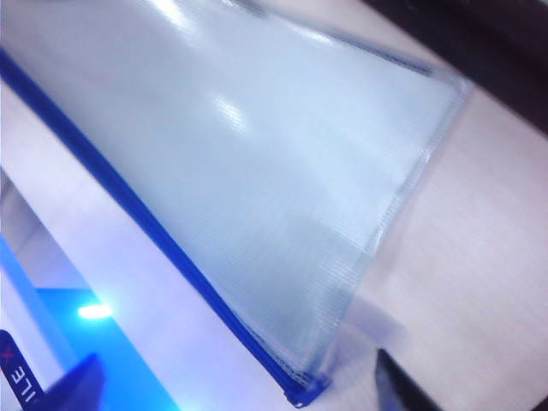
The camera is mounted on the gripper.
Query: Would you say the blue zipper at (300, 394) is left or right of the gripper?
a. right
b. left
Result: a
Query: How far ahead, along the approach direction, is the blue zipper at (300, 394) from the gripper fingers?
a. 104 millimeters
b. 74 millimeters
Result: a
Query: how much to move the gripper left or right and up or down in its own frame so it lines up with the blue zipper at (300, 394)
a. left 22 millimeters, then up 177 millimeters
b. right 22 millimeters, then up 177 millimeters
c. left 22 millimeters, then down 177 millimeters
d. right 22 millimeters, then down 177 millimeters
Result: d
